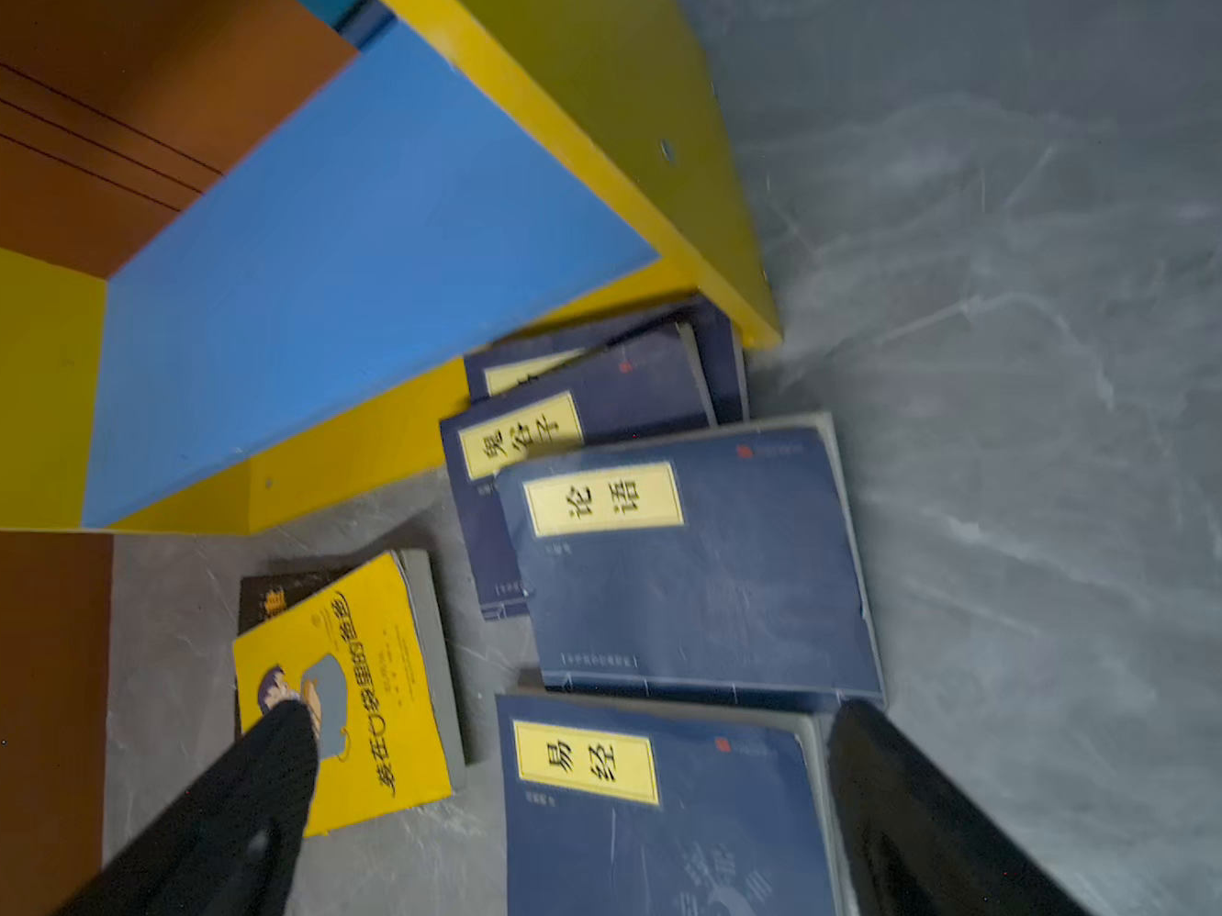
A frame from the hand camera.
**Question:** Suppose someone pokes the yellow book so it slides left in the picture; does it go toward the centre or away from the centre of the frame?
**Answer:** Away from the centre.

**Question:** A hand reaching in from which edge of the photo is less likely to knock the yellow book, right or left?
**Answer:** Right.

